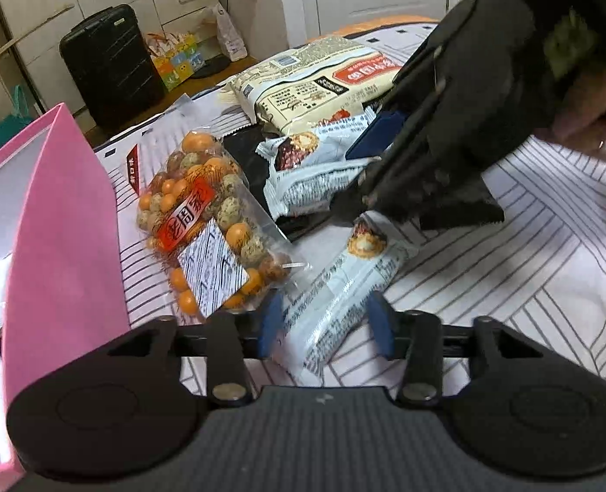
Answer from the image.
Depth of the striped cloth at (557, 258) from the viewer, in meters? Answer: Close to 0.163 meters.
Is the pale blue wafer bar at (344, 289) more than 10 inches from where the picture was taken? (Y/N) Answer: N
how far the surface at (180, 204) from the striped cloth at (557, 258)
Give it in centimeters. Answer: 24.5 centimeters or so.
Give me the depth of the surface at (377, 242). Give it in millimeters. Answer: 170 millimeters, roughly.
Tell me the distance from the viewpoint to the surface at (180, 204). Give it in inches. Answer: About 7.6 inches.
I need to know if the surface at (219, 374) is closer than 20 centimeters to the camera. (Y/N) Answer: Y
